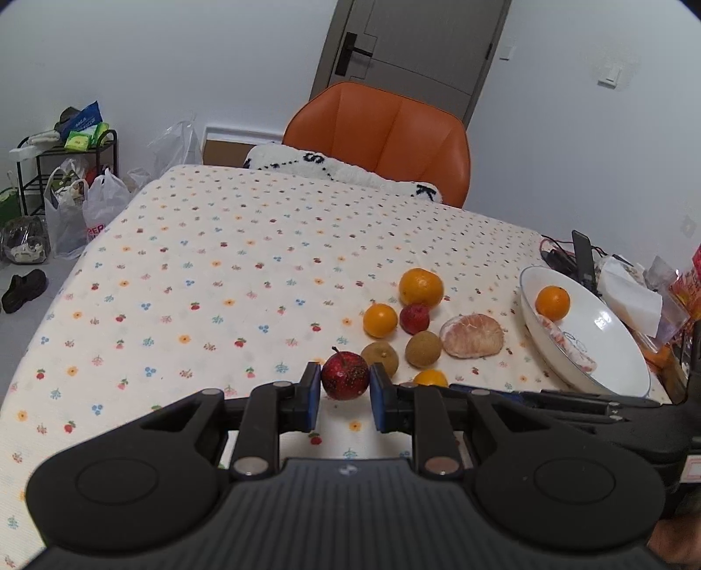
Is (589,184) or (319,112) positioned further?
(589,184)

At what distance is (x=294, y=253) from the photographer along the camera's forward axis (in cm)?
29.8

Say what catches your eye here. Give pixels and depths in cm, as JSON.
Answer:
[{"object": "floral-cloth desk", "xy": [197, 272], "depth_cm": 24.3}, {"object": "small red apple", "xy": [345, 375], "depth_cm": 15.1}]

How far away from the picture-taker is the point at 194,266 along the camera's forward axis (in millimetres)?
246

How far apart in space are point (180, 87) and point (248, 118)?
40.0cm

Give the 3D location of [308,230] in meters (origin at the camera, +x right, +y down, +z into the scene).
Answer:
(-0.041, -0.067, 0.341)

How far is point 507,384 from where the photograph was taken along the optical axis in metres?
0.235

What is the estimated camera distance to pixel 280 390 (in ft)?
0.351

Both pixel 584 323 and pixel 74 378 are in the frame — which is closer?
pixel 74 378

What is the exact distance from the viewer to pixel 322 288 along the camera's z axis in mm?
269

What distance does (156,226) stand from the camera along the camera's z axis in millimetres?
276

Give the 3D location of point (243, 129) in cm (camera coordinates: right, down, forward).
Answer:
(-51.8, -82.0, 142.6)

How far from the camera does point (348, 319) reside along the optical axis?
24.9 cm

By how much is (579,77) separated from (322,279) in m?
1.380

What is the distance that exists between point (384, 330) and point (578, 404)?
0.144 m

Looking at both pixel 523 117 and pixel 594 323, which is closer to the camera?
pixel 594 323

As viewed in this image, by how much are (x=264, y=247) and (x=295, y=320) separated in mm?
95

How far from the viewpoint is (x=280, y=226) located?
332 mm
